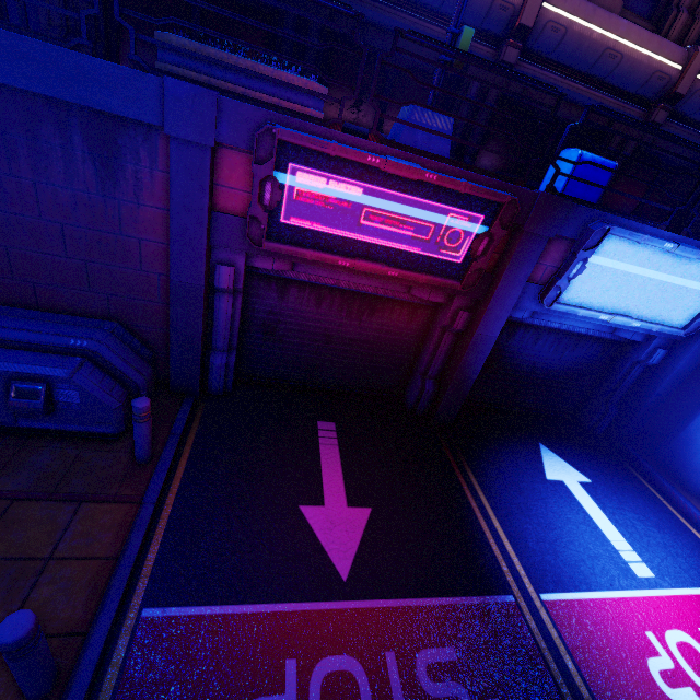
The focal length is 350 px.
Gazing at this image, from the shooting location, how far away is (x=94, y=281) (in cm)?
544

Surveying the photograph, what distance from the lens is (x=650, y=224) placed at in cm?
616

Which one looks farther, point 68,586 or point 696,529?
point 696,529

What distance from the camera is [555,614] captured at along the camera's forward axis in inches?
189

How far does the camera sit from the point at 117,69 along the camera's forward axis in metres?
4.00

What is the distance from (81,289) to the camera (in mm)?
5473

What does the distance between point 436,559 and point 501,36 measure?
38.6 ft

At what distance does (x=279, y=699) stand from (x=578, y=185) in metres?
8.49

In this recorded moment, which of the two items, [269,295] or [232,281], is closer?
[232,281]

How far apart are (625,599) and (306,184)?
25.1ft

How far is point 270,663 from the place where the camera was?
3625 millimetres

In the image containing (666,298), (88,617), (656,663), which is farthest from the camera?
(666,298)

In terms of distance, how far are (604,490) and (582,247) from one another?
513cm

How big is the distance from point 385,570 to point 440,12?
11.8 m

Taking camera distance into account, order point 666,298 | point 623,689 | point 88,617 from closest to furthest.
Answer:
point 88,617, point 623,689, point 666,298

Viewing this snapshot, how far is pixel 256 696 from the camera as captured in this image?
133 inches

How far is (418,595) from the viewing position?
15.0ft

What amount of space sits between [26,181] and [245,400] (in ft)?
14.9

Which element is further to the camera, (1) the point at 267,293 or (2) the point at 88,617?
(1) the point at 267,293

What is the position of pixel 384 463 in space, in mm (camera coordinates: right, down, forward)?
(632, 2076, 6418)

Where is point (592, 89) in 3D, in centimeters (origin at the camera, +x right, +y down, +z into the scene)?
(669, -720, 966)

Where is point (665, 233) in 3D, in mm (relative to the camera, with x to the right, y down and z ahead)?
(5469, -2019, 6066)

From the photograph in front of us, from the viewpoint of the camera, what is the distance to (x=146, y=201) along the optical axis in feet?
16.3
